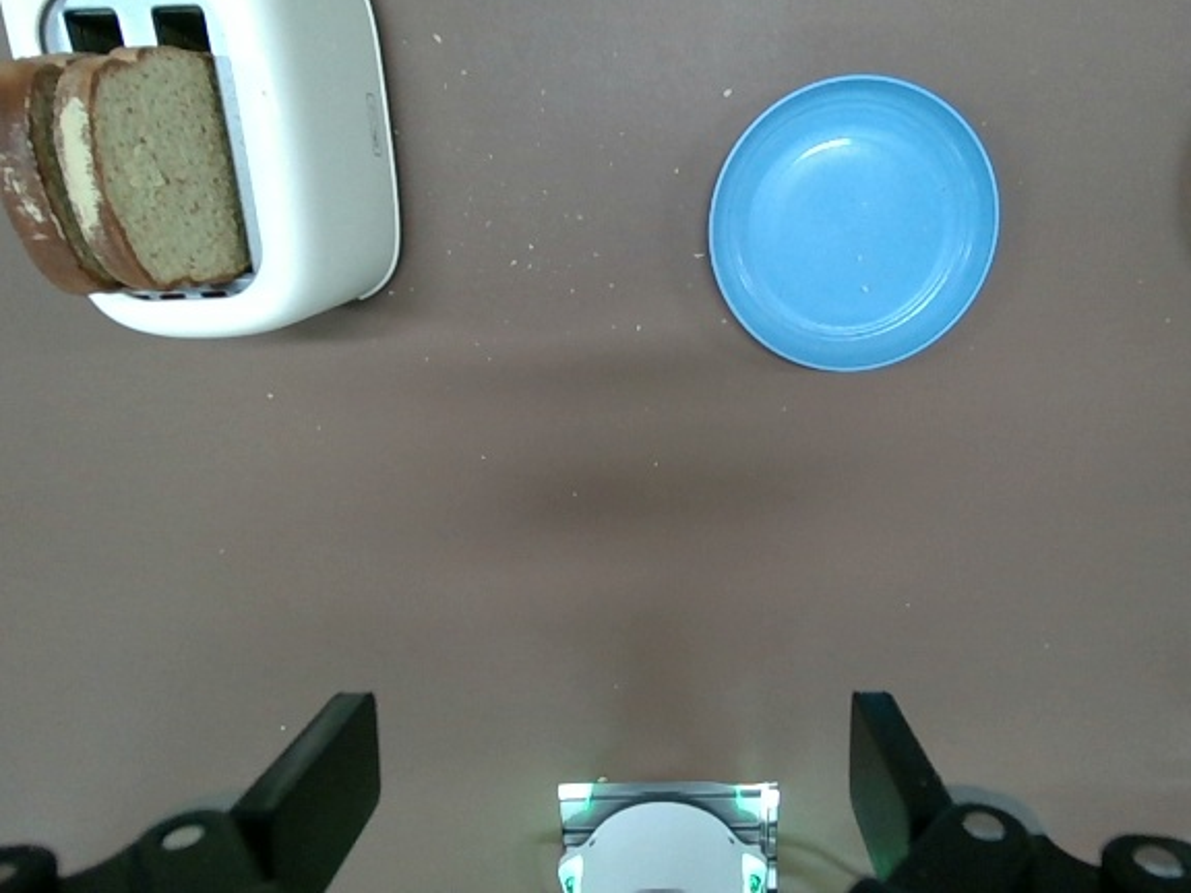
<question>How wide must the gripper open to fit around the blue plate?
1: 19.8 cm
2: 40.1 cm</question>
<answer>1</answer>
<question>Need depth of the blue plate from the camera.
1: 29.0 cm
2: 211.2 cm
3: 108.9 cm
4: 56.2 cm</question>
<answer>4</answer>
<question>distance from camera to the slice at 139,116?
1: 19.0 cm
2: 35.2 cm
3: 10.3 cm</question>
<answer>2</answer>
